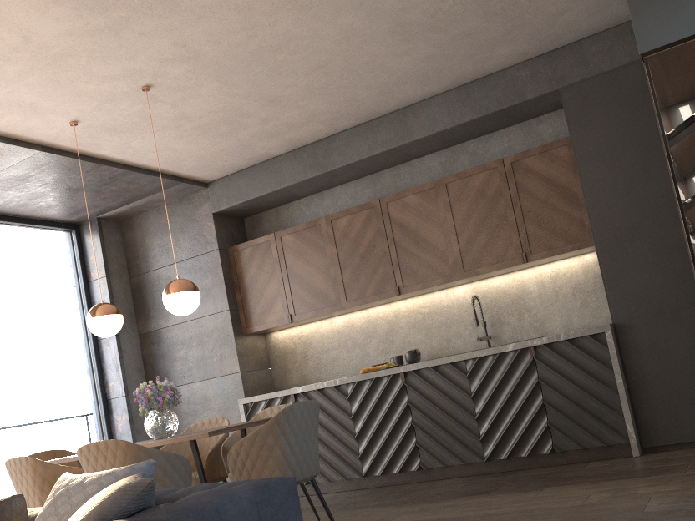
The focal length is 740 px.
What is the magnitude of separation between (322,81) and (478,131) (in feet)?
5.03

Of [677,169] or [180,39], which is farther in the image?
[180,39]

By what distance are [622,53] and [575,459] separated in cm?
296

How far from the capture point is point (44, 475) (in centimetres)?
411

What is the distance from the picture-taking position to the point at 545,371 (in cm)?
543

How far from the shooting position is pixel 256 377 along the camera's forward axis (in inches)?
280

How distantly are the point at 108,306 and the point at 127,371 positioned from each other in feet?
8.11

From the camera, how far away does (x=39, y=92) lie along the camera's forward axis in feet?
15.8

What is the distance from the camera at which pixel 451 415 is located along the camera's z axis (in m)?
5.76

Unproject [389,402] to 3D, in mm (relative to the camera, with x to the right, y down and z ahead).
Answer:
(349, 1179, 6036)

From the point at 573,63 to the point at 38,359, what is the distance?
525cm

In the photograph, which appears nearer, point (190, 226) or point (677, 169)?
point (677, 169)

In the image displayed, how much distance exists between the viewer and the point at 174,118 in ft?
18.3

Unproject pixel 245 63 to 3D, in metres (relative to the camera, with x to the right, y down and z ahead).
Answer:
(-0.67, -1.28, 4.94)

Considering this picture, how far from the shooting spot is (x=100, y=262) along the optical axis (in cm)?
741

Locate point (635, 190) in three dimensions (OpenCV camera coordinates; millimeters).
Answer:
(2055, -497, 5259)

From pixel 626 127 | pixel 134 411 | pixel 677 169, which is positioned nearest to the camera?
pixel 677 169

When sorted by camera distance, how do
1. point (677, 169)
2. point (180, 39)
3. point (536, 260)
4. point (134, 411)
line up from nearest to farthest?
1. point (677, 169)
2. point (180, 39)
3. point (536, 260)
4. point (134, 411)

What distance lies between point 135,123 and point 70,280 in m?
2.47

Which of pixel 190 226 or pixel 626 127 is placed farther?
pixel 190 226

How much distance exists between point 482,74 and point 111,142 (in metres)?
2.92

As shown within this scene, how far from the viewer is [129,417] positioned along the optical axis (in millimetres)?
7126

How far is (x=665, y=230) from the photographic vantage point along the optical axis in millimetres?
5139
